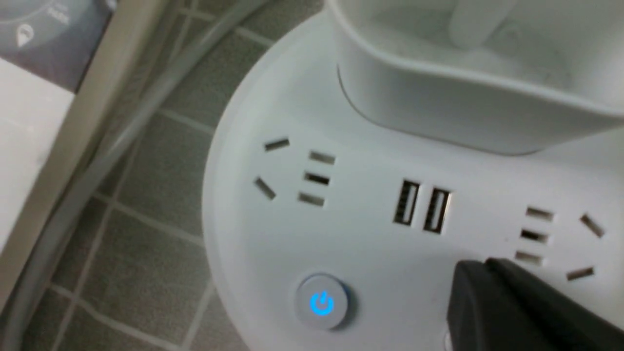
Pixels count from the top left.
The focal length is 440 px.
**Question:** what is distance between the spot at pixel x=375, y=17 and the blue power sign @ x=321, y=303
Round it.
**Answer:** 9cm.

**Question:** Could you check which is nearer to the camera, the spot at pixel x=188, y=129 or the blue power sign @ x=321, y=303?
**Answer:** The blue power sign @ x=321, y=303.

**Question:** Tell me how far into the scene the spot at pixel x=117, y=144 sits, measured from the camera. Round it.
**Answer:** 16cm.

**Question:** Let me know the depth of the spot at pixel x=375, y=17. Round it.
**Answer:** 14cm.

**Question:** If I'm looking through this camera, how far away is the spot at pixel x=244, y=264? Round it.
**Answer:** 14cm.

